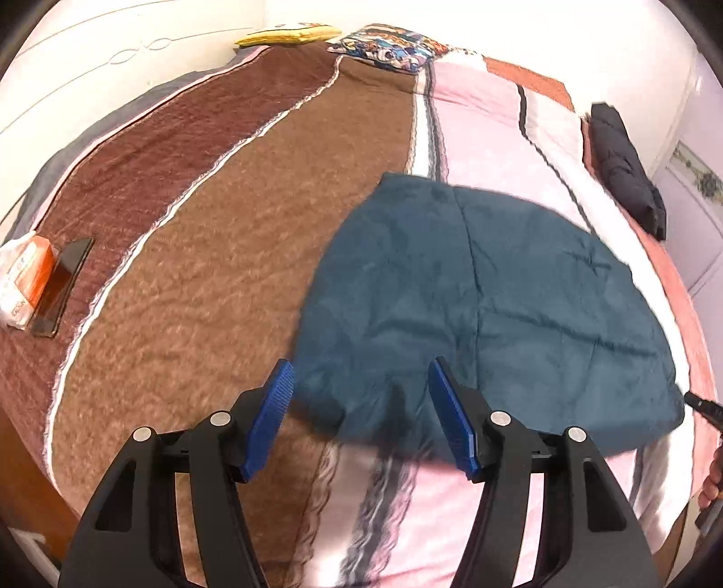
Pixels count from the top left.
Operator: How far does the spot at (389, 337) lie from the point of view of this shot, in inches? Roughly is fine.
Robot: Around 7 in.
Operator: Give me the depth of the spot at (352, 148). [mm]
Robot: 427 mm or so.
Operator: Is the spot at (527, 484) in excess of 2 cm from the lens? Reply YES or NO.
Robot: YES
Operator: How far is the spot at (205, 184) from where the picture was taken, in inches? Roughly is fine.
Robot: Approximately 13 in.
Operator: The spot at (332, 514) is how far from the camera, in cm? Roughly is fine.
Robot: Maybe 16 cm.
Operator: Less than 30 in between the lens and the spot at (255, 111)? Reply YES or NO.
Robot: YES
